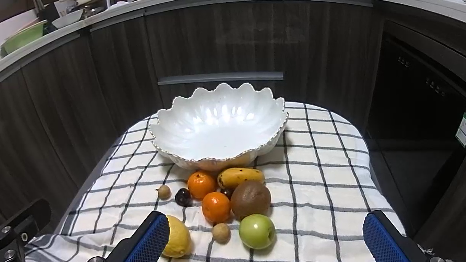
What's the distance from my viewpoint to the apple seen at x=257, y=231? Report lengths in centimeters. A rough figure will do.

Close to 29 cm.

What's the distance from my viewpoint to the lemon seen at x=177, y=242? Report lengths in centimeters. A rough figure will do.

Close to 27 cm.

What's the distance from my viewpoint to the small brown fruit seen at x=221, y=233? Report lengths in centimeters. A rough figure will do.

Close to 31 cm.

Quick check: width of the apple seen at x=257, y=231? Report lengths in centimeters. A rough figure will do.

5 cm, roughly.

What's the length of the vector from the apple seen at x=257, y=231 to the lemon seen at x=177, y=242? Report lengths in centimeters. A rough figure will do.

My estimate is 11 cm.

